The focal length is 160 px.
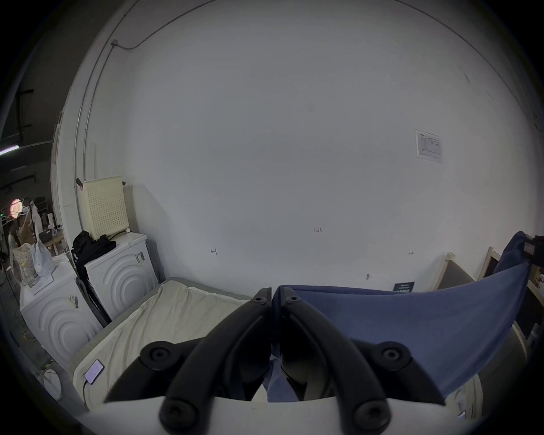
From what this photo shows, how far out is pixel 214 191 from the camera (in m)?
0.899

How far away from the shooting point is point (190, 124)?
821mm

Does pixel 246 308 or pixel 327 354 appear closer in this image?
pixel 327 354

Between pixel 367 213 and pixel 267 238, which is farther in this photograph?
pixel 267 238

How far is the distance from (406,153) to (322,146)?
47.4cm

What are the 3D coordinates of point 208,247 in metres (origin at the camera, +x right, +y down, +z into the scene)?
(-0.426, 0.195, 1.011)

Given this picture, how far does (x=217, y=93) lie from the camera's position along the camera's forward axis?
73.1 cm

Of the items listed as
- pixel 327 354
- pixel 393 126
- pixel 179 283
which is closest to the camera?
pixel 327 354

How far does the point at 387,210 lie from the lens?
71.1 cm

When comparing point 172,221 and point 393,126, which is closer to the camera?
point 393,126

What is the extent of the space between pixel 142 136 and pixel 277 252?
139.3 cm

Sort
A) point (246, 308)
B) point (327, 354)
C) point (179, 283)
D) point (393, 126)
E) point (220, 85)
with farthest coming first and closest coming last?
point (179, 283) > point (220, 85) > point (393, 126) > point (246, 308) > point (327, 354)

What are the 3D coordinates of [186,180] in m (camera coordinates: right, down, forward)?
(-0.550, -0.244, 0.924)

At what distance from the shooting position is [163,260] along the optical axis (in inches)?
46.42

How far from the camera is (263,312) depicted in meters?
0.078

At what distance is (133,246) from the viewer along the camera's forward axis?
0.889m

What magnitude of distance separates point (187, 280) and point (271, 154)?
3.578 feet

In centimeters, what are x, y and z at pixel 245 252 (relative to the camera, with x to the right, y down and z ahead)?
(-16.2, 20.9, 95.1)

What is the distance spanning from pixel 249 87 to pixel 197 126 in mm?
390

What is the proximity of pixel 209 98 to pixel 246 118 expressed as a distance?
1.017ft

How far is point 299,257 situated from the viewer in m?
0.882

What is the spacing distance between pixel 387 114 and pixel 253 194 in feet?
2.805

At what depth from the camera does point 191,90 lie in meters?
0.751
